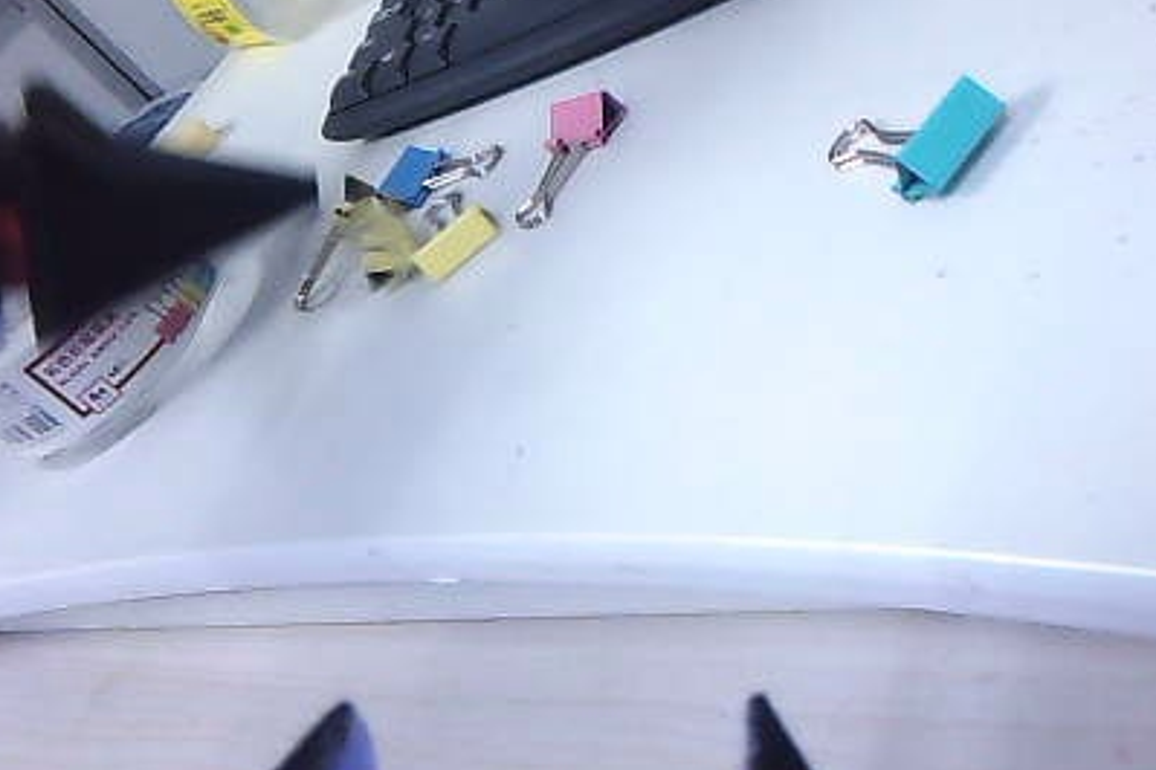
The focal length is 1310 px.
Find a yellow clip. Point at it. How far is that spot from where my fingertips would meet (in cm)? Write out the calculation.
Where the fingertips would meet: pixel (562, 716), depth ≈ 9.6 cm
Yellow clip: pixel (473, 230), depth ≈ 40.6 cm
Ahead = object depth - fingertip depth = 40.6 - 9.6 = 31.0 cm
Right of the fingertips ≈ -5.7 cm
Down from the fingertips ≈ -2.9 cm
Straight-line distance = √(ahead² + right² + down²) = √(31.0² + (-5.7)² + (-2.9)²) = 31.7 cm
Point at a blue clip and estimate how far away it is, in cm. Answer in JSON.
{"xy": [937, 151], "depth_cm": 28.0}
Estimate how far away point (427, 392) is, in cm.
36.1
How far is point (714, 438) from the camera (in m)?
0.27
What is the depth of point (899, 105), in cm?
32.1
